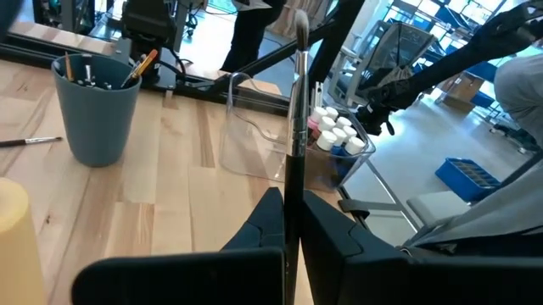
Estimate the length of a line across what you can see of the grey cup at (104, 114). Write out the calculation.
Actual span ≈ 13.1 cm
Edges: (92, 56), (115, 161)
Span in pixels = sqrt((115 - 92)^2 + (161 - 56)^2) = 107 px
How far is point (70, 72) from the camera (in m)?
0.304
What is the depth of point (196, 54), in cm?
286.0
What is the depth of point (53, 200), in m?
0.302
